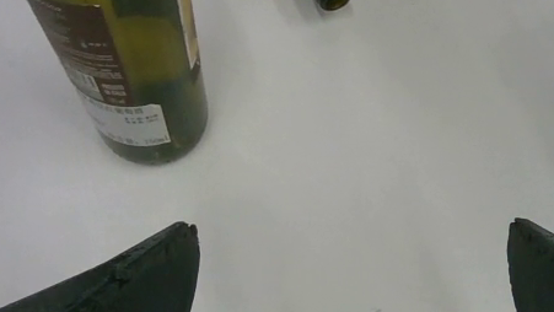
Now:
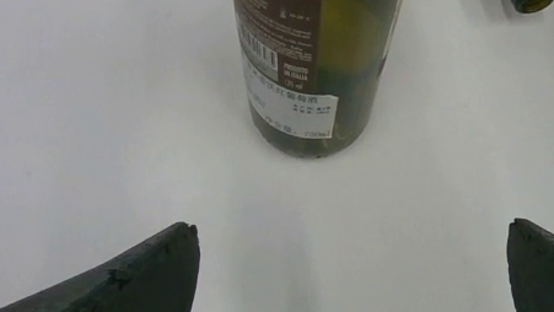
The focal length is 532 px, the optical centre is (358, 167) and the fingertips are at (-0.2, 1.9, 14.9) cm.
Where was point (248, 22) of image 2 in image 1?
[63, 57]
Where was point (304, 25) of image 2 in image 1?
[103, 50]
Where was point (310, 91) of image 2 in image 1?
[133, 104]
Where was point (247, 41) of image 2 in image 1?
[69, 72]
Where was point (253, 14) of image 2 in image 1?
[63, 49]
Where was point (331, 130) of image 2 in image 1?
[167, 135]
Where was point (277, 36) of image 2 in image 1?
[86, 63]
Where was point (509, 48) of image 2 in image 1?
[326, 43]
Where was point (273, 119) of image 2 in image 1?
[115, 135]
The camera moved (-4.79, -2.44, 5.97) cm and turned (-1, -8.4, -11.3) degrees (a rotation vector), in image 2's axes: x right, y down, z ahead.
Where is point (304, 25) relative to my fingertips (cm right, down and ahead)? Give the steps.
In image 1: (103, 50)
Lens distortion: small
Without the rotation = (103, 50) rotated by (1, 8.4, 11.3) degrees = (219, 9)
Disparity in x = 219 - 304 = -85 px
Pixels from centre = 219 - 358 = -139 px
Depth = (focal length · move right - pixels from centre · move ahead) / disparity = (532 · (-4.79) - (-139) · 5.97) / (-85) = (-2548.28 - (-829.83)) / (-85) = -1718.45 / (-85) = 20.2 cm
Right of the camera = (x - centre x) · depth / focal length = (304 - 358) · 20.2 / 532 = -2.1 cm
Down from the camera = (y - centre y) · depth / focal length = (25 - 167) · 20.2 / 532 = -5.4 cm
Offset = (right, down, depth) - fingertips = (-2.1, -5.4, 20.2) - (-0.2, 1.9, 14.9) = (-1.9, -7.3, 5.3) cm
Between the fingers? no
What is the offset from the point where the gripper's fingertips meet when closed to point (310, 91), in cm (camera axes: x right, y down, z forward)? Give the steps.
In image 1: (133, 104)
Lens distortion: small
Without the rotation = (133, 104) rotated by (1, 8.4, 11.3) degrees = (236, 64)
Disparity in x = 236 - 310 = -74 px
Pixels from centre = 236 - 358 = -122 px
Depth = (focal length · move right - pixels from centre · move ahead) / disparity = (532 · (-4.79) - (-122) · 5.97) / (-74) = (-2548.28 - (-728.34)) / (-74) = -1819.94 / (-74) = 24.6 cm
Right of the camera = (x - centre x) · depth / focal length = (310 - 358) · 24.6 / 532 = -2.2 cm
Down from the camera = (y - centre y) · depth / focal length = (91 - 167) · 24.6 / 532 = -3.5 cm
Offset = (right, down, depth) - fingertips = (-2.2, -3.5, 24.6) - (-0.2, 1.9, 14.9) = (-2.0, -5.4, 9.7) cm
Between the fingers? no
